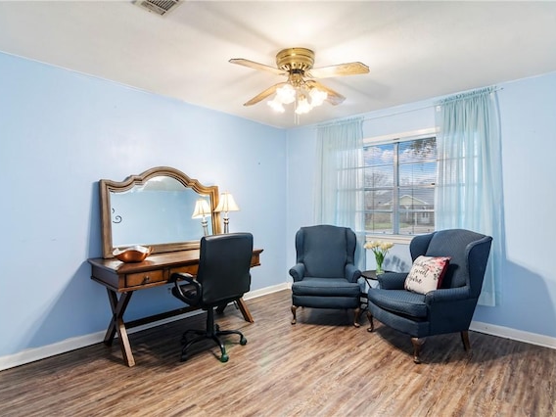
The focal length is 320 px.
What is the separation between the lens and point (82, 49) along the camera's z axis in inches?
97.6

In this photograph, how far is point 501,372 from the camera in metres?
2.50

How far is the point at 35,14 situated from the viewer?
2.02 metres

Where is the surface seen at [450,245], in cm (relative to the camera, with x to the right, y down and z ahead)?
(168, 36, 313)

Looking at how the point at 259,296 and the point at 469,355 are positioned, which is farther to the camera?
the point at 259,296

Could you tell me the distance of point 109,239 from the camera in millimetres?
3044

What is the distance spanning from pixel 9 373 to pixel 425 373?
323 cm

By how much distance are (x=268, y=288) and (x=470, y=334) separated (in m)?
2.57

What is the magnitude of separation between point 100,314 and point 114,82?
7.40ft

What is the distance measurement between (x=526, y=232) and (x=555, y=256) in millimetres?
299

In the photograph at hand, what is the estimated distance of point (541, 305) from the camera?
2982 millimetres

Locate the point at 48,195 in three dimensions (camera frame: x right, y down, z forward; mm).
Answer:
(-1982, -114, 2761)

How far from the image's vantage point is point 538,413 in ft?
6.61

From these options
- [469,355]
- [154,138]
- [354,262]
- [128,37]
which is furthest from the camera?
[354,262]

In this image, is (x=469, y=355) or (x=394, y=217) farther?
(x=394, y=217)

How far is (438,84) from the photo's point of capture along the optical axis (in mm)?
3228

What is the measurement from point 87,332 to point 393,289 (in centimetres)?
298

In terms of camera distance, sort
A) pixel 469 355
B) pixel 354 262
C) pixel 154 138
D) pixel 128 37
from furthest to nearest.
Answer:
pixel 354 262, pixel 154 138, pixel 469 355, pixel 128 37

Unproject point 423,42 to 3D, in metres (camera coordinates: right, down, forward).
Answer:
(1.08, -1.23, 2.39)

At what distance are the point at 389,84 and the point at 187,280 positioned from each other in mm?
2684

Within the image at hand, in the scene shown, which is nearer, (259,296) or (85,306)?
(85,306)

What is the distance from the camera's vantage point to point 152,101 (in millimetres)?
3443

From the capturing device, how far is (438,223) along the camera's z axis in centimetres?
353
